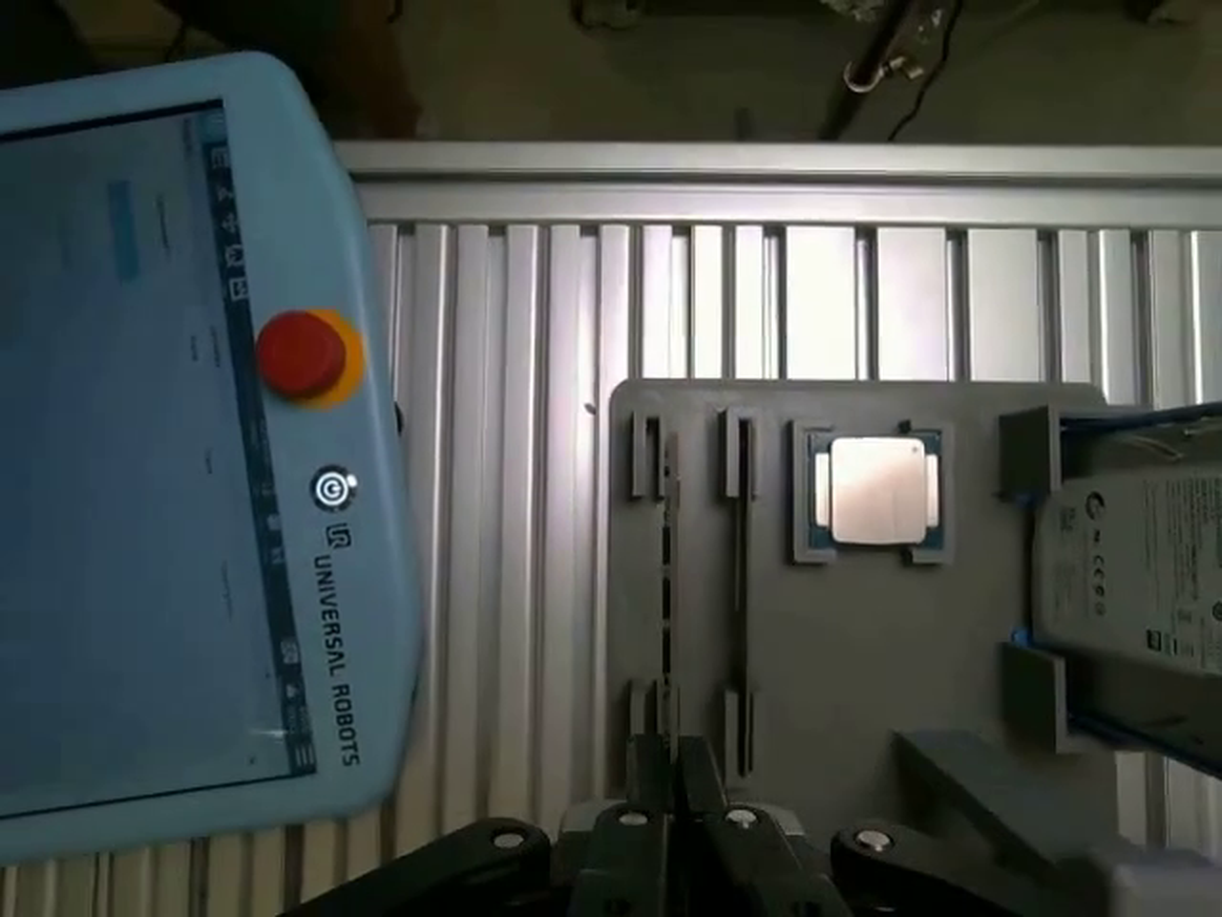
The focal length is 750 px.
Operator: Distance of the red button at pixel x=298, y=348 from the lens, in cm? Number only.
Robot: 26.2
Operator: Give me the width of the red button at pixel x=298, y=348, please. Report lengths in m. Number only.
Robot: 0.029
